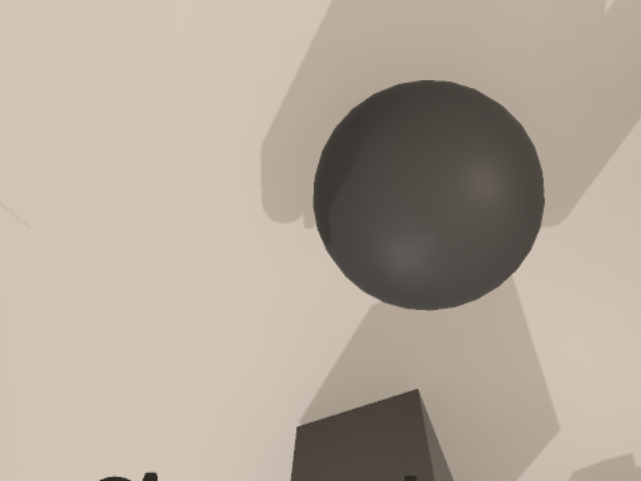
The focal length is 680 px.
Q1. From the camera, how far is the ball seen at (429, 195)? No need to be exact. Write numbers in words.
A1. One hundred six millimetres

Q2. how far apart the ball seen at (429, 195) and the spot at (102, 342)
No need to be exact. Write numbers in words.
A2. Ninety-seven millimetres

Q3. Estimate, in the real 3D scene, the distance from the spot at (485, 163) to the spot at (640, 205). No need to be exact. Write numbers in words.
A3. Sixty-one millimetres

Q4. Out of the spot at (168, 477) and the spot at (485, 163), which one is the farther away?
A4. The spot at (168, 477)

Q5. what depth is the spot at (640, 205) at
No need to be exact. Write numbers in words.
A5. One hundred forty-nine millimetres

